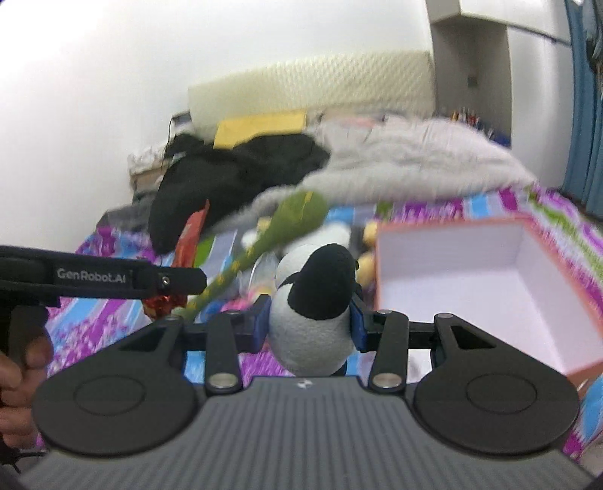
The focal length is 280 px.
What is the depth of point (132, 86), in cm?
161.9
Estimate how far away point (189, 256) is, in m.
0.200
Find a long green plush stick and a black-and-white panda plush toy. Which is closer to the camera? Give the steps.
Long green plush stick: pixel (302, 211), depth ≈ 52.2 cm
Black-and-white panda plush toy: pixel (308, 334), depth ≈ 11.3 cm
Compare the depths: 11.3 < 52.2
Answer: black-and-white panda plush toy
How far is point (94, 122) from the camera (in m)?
1.343
